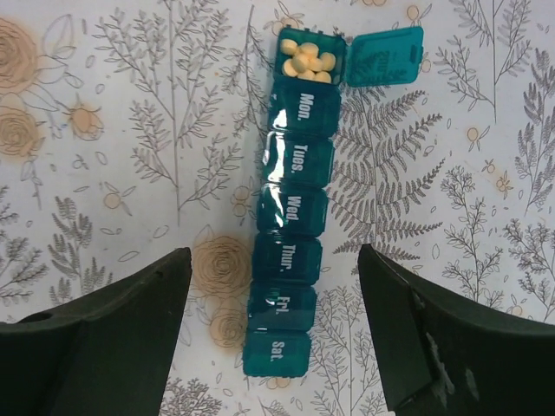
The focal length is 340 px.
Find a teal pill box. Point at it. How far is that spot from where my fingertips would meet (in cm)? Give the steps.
Where the fingertips would meet: pixel (274, 255), depth ≈ 14.9 cm
Teal pill box: pixel (284, 259), depth ≈ 19.5 cm
Forward = object depth - fingertip depth = 19.5 - 14.9 = 4.6 cm
Right of the fingertips ≈ 0.5 cm
Down from the fingertips ≈ 0.8 cm
Distance = √(forward² + right² + down²) = √(4.6² + 0.5² + 0.8²) = 4.7 cm
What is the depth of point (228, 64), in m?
0.202
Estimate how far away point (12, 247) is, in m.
0.197
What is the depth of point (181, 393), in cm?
22.0
